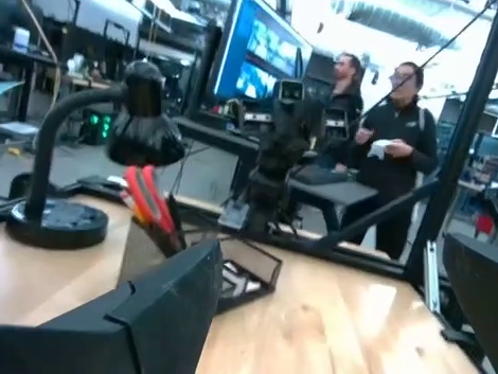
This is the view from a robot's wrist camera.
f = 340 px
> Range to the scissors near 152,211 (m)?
Roughly 0.396 m.
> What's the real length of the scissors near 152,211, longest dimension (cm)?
Roughly 7.5 cm.
